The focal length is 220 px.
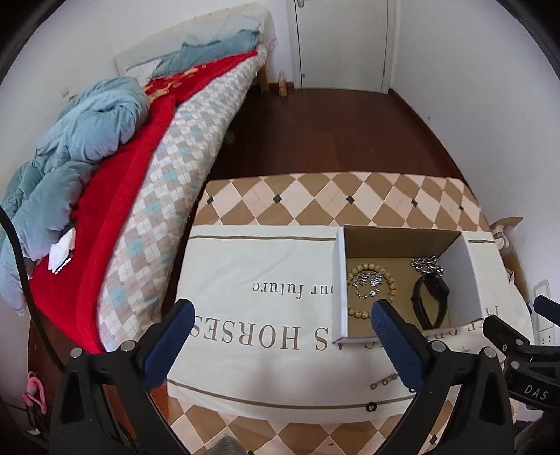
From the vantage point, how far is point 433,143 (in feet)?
3.566

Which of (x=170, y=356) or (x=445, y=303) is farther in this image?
(x=445, y=303)

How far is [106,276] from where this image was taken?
0.858 ft

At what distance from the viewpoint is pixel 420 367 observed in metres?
0.056

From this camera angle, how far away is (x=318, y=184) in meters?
0.358

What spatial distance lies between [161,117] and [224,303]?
563mm

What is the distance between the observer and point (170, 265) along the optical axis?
358 mm

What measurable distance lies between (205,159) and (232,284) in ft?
1.149

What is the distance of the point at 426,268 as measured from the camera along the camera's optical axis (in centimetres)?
25.7

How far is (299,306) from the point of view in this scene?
0.839 feet

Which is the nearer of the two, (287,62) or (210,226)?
(210,226)

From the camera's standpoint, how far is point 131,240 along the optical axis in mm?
310

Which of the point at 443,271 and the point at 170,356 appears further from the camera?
the point at 443,271

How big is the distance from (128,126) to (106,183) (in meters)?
0.172

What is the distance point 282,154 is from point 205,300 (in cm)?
100.5

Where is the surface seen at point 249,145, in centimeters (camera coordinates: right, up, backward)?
(-19.4, 54.6, -118.8)

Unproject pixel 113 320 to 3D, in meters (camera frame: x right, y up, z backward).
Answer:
(-0.262, -0.129, -0.240)

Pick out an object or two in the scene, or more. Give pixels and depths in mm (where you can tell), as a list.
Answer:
- open cardboard box (337,280)
- wooden bead bracelet (372,292)
- black wristband (430,300): 232 mm
- thick silver chain (426,264)
- bed (122,157): 413 mm
